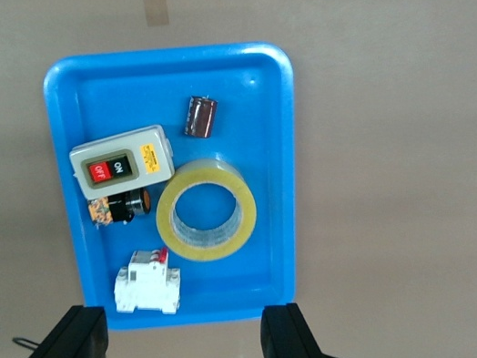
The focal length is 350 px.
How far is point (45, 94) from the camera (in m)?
0.364
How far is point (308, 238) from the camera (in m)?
0.458
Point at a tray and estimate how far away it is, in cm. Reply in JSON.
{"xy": [258, 105], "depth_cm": 40.7}
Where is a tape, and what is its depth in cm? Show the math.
Position in the image: (249, 213)
Edges: (206, 159), (206, 260)
Apparent size = 260 - 159 = 101 px
True size ~ 11.6 cm
Depth = focal length * true size / apparent size = 350 * 11.6 / 101 = 40.2 cm
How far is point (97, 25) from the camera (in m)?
0.376
